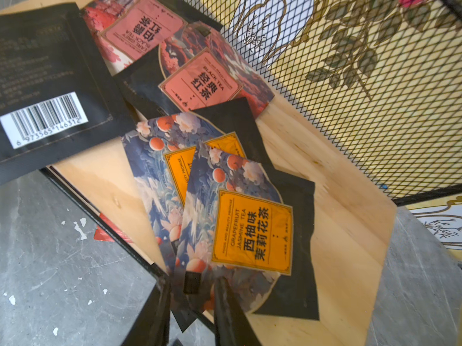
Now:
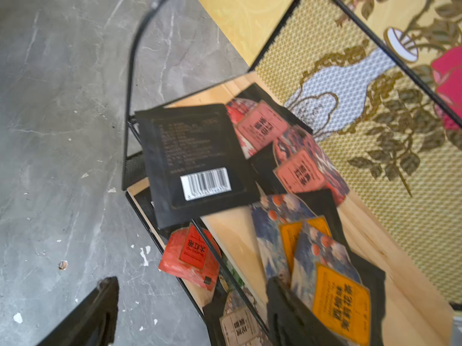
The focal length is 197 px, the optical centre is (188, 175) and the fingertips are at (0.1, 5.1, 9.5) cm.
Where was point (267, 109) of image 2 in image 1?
[151, 5]
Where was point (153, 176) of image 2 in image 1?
out of view
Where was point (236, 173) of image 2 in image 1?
[93, 96]
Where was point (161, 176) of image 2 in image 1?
out of view
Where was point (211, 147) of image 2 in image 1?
[50, 66]
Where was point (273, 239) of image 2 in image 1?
[158, 175]
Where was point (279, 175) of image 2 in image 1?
[167, 90]
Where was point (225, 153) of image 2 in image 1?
[73, 70]
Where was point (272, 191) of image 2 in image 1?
[159, 114]
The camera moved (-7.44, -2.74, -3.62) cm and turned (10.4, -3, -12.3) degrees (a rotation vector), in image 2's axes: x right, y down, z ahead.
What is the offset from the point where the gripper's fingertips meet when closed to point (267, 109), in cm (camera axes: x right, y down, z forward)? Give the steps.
Same point in image 1: (151, 5)
Lens distortion: small
With the camera's turn undone = (151, 5) rotated by (-10.4, 3, 12.3) degrees = (194, 57)
Parallax in x = 194 - 267 = -73 px
Pixels from centre = 194 - 188 = 6 px
Depth = (focal length * move right - pixels from centre * move ahead) / parallax = (197 * (-7.44) - 6 * (-3.62)) / (-73) = (-1465.68 - (-21.72)) / (-73) = -1443.96 / (-73) = 19.8 cm
Right of the camera ≈ 7.9 cm
Down from the camera ≈ -6.2 cm
From the fingertips = (right, down, depth) - fingertips = (7.9, -6.2, 19.8) - (0.1, 5.1, 9.5) = (7.8, -11.3, 10.3) cm
Is that point where the fingertips would close? no
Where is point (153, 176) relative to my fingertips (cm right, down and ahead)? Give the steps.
Same point in image 1: out of view, so can't triangulate
Depth ≈ 13.6 cm
Right of the camera = (x - centre x) * depth / focal length = (153 - 188) * 13.6 / 197 = -2.4 cm
Down from the camera = (y - centre y) * depth / focal length = (176 - 175) * 13.6 / 197 = 0.1 cm
From the fingertips = (right, down, depth) - fingertips = (-2.4, 0.1, 13.6) - (0.1, 5.1, 9.5) = (-2.5, -5.0, 4.1) cm
Is that point where the fingertips would close? no
